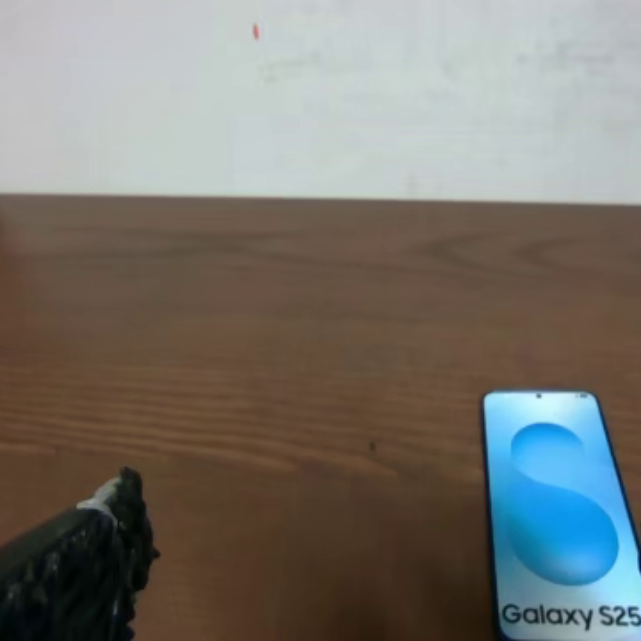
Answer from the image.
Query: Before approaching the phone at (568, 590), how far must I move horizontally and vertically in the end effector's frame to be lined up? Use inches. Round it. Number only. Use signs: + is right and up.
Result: (3, -6)
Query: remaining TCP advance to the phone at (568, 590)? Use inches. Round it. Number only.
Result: 5
